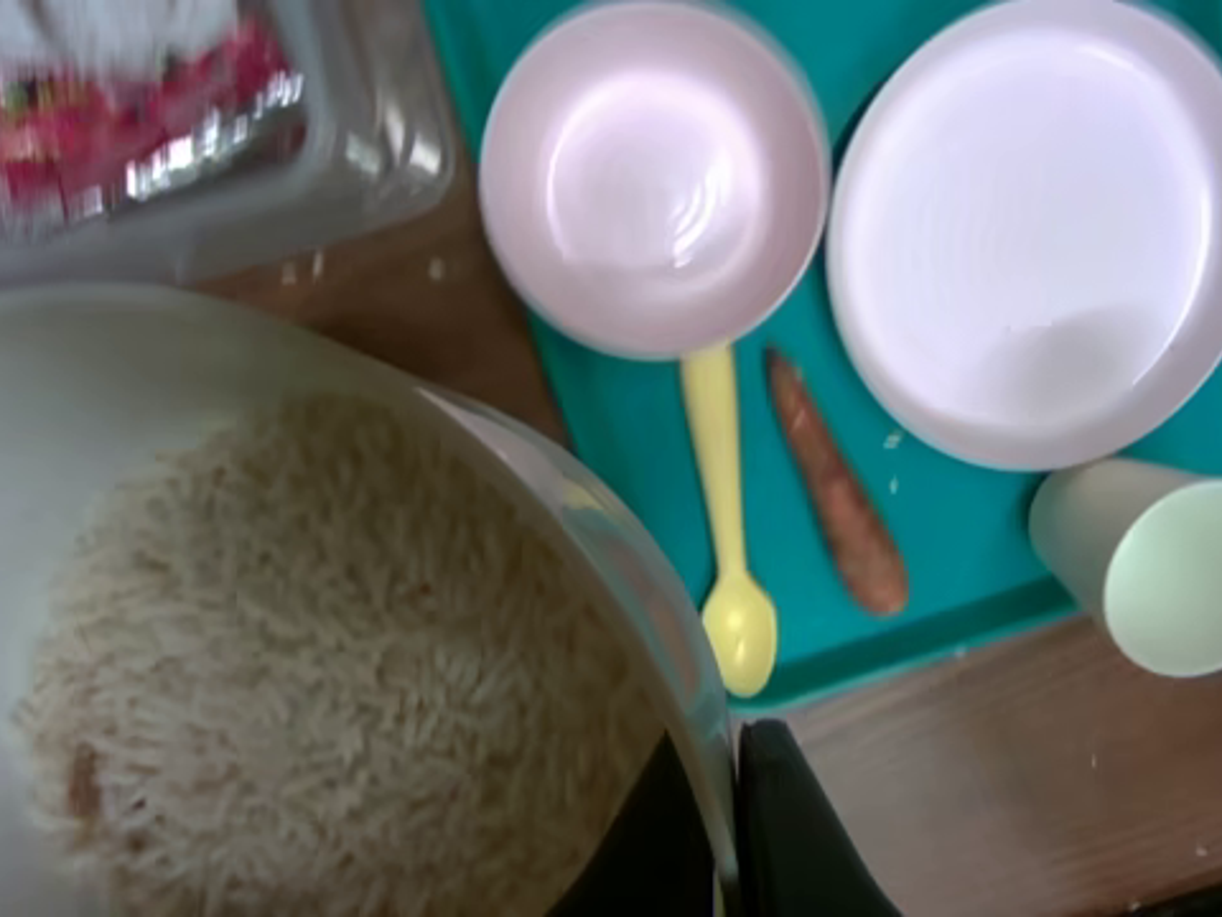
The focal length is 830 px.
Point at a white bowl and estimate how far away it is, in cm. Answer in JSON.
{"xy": [655, 179], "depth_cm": 31.7}
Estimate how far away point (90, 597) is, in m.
0.110
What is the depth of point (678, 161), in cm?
31.4
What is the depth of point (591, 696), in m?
0.112
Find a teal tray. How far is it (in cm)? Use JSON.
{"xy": [989, 594], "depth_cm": 38.8}
